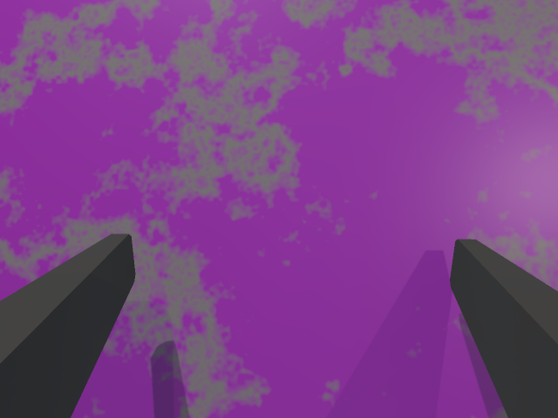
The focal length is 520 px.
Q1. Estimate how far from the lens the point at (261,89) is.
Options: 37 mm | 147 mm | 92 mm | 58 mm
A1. 147 mm

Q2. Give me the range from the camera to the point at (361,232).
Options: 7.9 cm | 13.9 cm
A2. 13.9 cm

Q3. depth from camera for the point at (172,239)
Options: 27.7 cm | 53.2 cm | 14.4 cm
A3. 14.4 cm

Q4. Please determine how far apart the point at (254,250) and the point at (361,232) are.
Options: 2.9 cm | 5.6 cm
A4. 2.9 cm

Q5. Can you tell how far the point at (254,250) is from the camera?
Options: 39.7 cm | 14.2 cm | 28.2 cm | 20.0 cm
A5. 14.2 cm

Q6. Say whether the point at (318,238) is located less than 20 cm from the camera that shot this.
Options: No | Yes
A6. Yes

